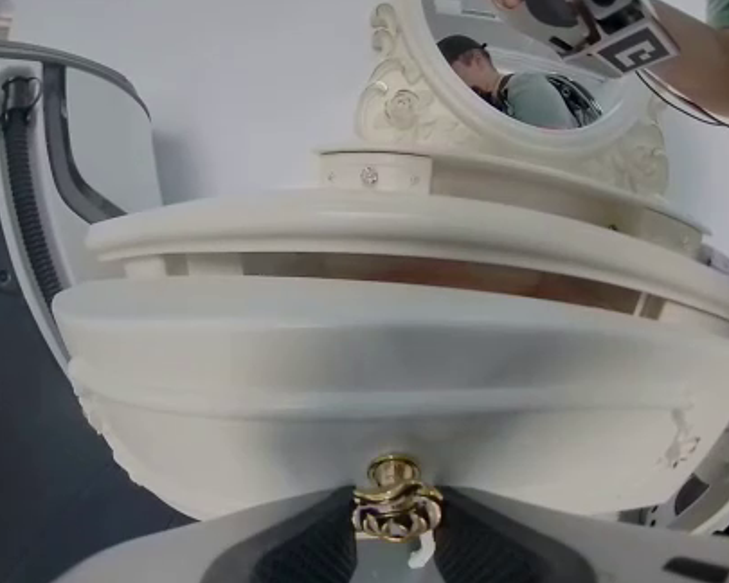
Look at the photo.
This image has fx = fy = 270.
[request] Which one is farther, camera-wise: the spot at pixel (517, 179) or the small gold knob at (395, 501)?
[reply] the spot at pixel (517, 179)
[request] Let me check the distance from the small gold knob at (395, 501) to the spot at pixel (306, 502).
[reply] 3.0 cm
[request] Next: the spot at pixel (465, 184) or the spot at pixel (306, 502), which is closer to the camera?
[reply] the spot at pixel (306, 502)
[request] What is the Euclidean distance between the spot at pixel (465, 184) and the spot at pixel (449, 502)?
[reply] 47.8 cm
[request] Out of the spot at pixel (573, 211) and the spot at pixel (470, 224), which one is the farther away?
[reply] the spot at pixel (573, 211)
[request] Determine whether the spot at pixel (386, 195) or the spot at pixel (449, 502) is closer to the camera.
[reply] the spot at pixel (449, 502)
